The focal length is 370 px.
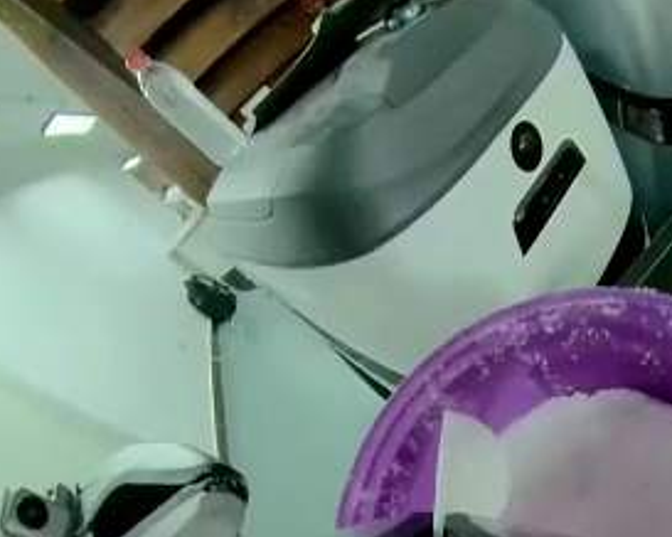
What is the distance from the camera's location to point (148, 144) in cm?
129.0

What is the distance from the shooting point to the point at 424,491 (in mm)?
142

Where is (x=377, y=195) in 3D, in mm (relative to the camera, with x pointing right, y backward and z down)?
(35, -325, -63)

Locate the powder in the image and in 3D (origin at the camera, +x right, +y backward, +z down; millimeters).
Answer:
[628, 469], at (126, -114, 88)

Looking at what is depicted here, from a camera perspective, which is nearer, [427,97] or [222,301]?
[427,97]

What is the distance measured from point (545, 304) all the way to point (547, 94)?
1.149ft

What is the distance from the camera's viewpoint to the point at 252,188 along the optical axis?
16.36 inches

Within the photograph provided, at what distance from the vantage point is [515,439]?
0.519ft

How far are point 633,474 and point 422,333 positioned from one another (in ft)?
0.961

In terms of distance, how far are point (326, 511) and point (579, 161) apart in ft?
5.599

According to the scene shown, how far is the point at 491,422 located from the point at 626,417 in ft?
0.216

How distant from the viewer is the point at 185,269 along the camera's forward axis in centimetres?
425.8

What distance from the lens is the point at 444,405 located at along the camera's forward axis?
5.70 inches

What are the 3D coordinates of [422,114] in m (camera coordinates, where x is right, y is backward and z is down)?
(0.069, -0.315, -0.136)

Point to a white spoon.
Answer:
[466,469]

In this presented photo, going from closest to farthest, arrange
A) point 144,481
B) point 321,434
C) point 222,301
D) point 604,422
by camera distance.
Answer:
point 604,422 → point 144,481 → point 321,434 → point 222,301

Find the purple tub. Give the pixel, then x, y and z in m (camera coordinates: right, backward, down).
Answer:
(651,316), at (0.098, -0.089, 0.012)

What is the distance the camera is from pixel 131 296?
3371 millimetres

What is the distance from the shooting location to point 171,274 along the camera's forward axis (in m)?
4.063

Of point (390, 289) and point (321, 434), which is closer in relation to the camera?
point (390, 289)
